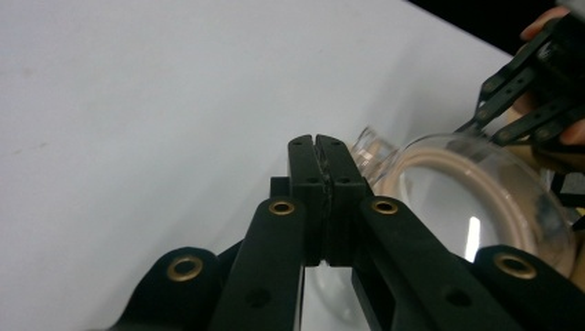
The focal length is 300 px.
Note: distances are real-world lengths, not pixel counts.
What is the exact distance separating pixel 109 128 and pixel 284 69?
0.17 m

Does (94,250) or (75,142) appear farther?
(75,142)

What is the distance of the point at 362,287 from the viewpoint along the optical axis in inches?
3.03

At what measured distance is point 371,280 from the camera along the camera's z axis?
0.07 m

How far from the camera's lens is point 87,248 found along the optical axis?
0.576 feet

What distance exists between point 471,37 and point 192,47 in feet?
1.35

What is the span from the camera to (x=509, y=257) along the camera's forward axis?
6.1 cm

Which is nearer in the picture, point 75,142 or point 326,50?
point 75,142

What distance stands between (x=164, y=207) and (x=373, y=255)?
6.65 inches

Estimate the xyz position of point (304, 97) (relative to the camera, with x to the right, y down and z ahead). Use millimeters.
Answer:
(11, -67, 294)

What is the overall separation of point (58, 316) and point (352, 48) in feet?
1.18

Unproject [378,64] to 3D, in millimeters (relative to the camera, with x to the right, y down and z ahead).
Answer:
(103, -122, 358)

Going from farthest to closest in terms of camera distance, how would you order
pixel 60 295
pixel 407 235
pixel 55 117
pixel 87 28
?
pixel 87 28 → pixel 55 117 → pixel 60 295 → pixel 407 235

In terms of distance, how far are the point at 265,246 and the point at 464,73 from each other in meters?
0.43

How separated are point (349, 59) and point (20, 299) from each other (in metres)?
0.34

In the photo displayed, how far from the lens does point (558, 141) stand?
0.22 metres

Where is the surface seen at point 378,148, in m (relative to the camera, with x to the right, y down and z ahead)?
(0.080, -0.016, 0.279)

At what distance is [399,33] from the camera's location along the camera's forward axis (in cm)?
40.8

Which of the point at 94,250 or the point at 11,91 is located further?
the point at 11,91

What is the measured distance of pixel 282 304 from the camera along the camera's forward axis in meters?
0.05

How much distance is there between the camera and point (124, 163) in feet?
0.69

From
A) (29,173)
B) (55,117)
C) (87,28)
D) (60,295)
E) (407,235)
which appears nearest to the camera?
(407,235)

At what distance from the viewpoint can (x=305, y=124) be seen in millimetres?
274
